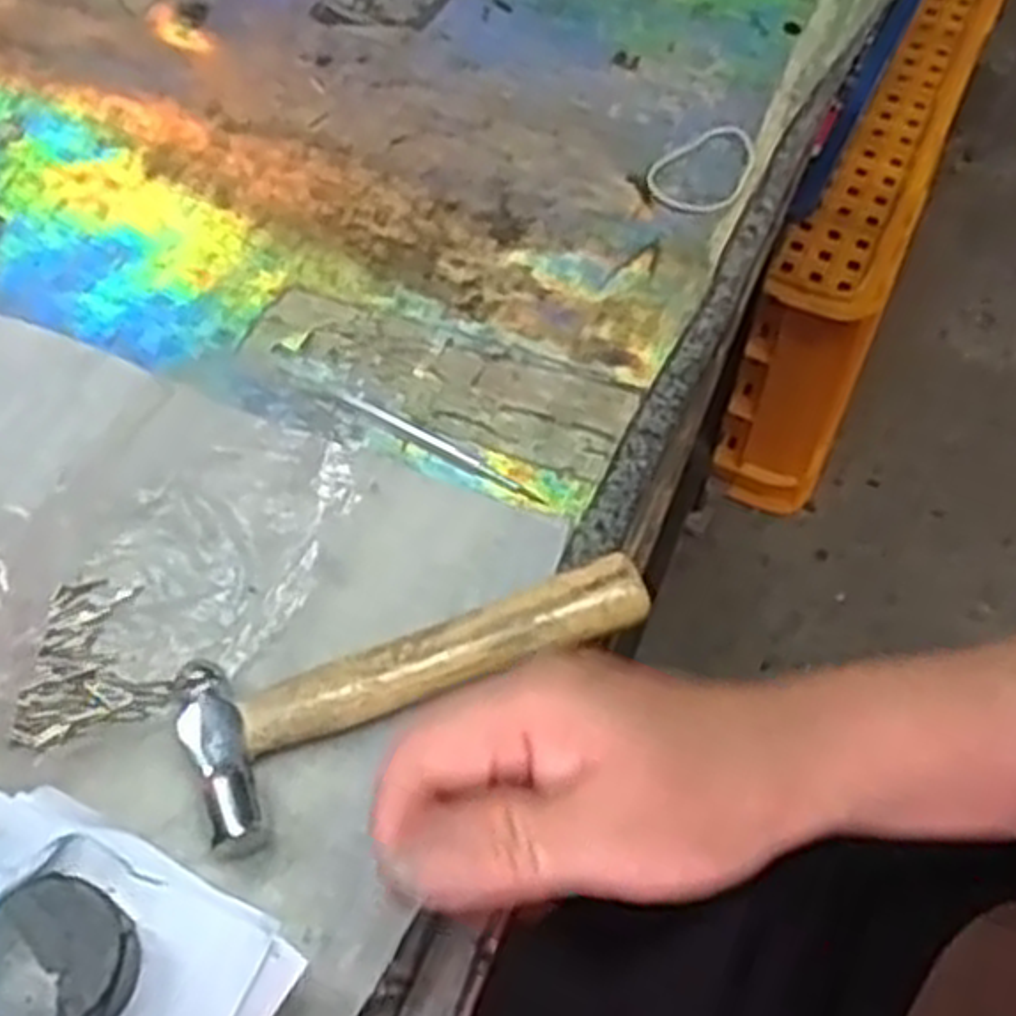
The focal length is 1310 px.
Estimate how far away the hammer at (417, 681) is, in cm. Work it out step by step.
Edges: (187, 758), (650, 609)
Physical size across the view ≈ 16.0 cm
Apparent size = sqrt((650 - 187)^2 + (758 - 609)^2) = 486 px
Depth = focal length * physical size / apparent size = 1310 * 16.0 / 486 = 43.1 cm
